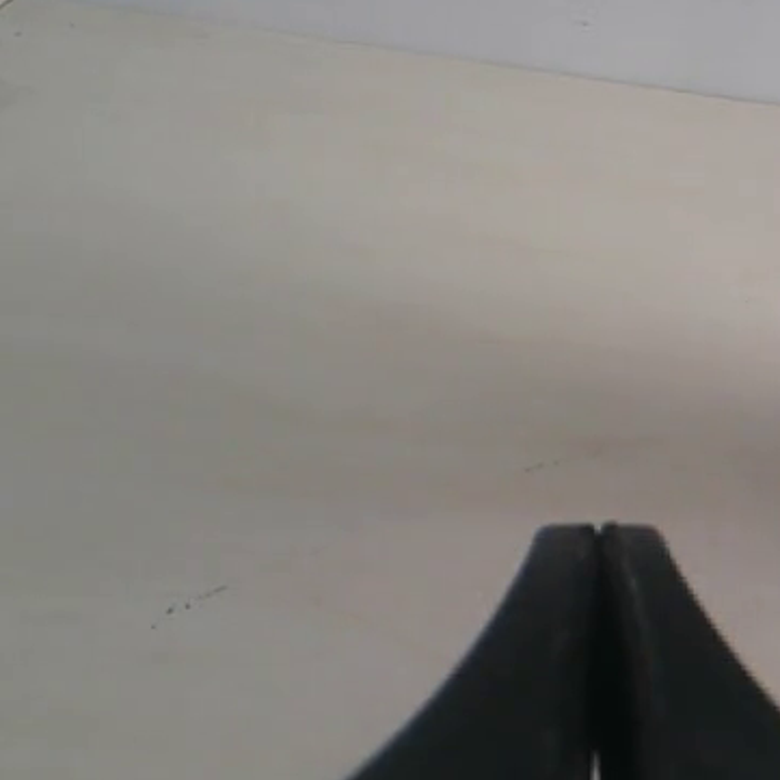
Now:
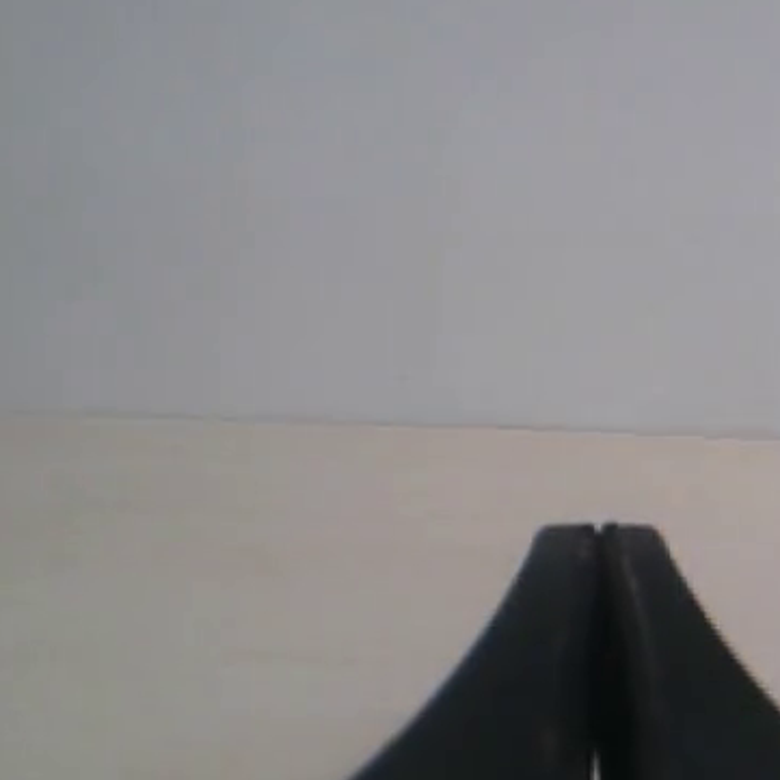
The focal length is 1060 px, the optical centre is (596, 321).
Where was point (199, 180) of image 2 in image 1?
out of view
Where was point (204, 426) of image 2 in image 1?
[358, 53]
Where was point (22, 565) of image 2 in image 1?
[190, 143]
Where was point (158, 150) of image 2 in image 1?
out of view
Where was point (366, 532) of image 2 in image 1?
[518, 157]
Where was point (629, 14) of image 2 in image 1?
out of view
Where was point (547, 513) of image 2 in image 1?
[702, 161]
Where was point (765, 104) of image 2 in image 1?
out of view
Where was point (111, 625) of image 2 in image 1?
[275, 200]
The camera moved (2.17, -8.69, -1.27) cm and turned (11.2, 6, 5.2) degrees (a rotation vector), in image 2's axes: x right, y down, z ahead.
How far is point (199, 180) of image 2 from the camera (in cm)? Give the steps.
Same point in image 1: out of view, so can't triangulate
Estimated depth ≈ 62.6 cm
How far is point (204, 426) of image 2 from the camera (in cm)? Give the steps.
Same point in image 1: (358, 53)
Lens distortion: small
Without the rotation = (358, 53) rotated by (-11.2, -6, -5.2) degrees = (232, 288)
Shift in y = 288 - 426 = -138 px
Pixels from centre = 288 - 321 = -33 px
Depth = (focal length * move down - pixels from centre * move ahead) / shift = (1060 * (-8.69) - (-33) * (-1.27)) / (-138) = (-9211.4 - 41.91) / (-138) = -9253.31 / (-138) = 67.1 cm
